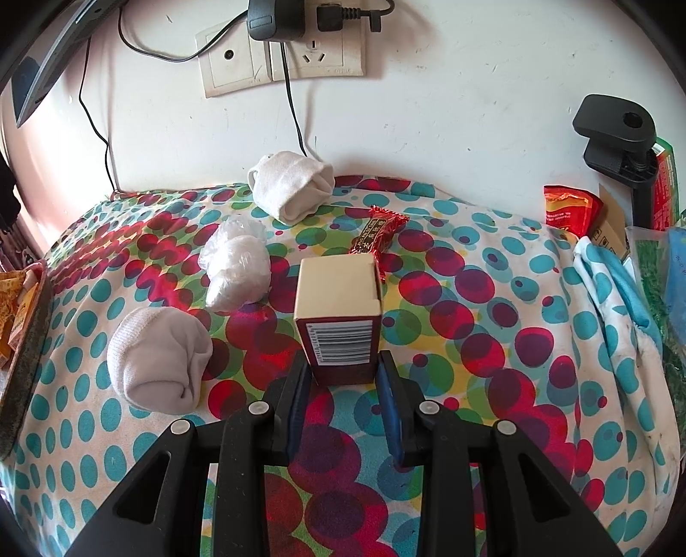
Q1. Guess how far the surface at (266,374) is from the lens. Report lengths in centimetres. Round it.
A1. 13cm

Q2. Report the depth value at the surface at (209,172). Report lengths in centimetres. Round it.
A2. 28cm

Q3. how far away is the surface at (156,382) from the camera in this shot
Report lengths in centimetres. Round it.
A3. 9cm

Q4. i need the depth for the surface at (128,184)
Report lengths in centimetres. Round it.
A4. 32cm

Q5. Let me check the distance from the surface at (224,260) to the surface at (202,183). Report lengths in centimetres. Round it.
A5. 23cm

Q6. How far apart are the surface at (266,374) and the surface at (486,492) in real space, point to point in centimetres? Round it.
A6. 12cm

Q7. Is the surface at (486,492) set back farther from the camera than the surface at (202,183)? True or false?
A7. false

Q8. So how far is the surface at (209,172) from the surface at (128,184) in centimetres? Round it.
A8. 21cm

